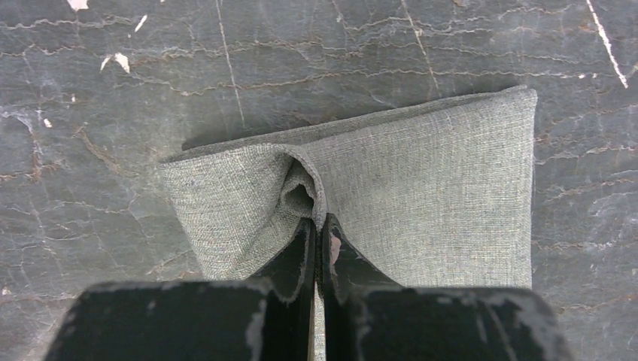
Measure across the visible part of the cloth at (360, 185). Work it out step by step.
Physical span ≈ 18.4 cm
Edge pixels: (165, 184), (531, 186)
Apparent span = sqrt((531 - 165)^2 + (186 - 184)^2) = 366 px
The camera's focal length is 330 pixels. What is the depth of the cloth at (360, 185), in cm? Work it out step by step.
Depth = focal length * physical span / apparent span = 330 * 18.4 / 366 = 16.6 cm
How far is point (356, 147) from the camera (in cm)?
15.6
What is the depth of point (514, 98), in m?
0.154
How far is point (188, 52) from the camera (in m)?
0.136
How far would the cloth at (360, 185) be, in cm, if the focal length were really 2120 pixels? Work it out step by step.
Depth = focal length * physical span / apparent span = 2120 * 18.4 / 366 = 106.6 cm
